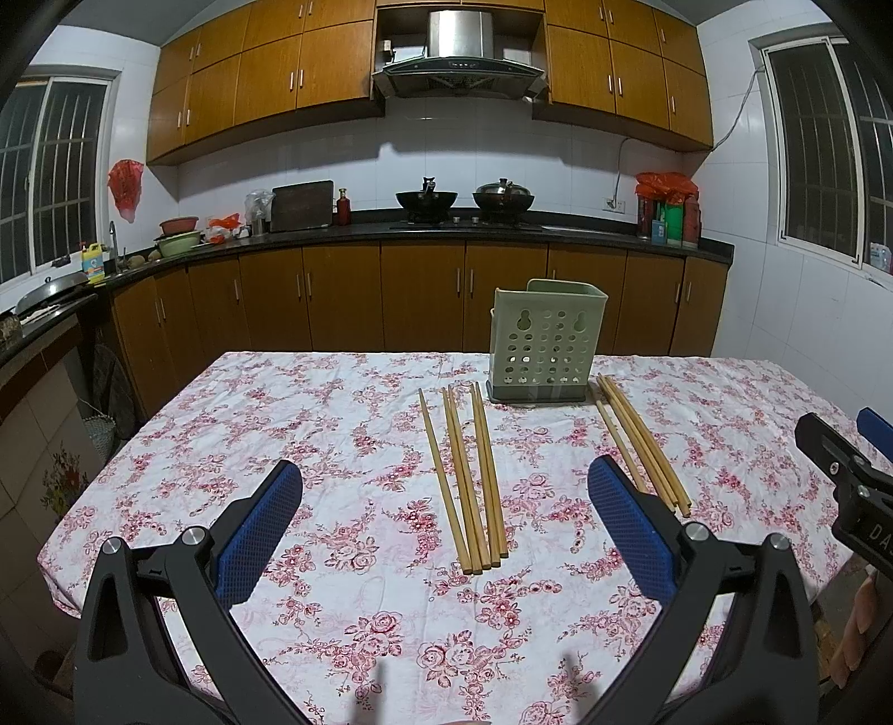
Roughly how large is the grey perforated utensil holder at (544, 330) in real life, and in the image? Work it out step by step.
True size ≈ 15.6 cm
Edges: (544, 401), (551, 280)
Apparent size = √((551 - 544)² + (401 - 280)²) = 121 px
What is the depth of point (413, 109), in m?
1.651
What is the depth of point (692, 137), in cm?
131.4
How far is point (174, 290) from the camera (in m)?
1.385
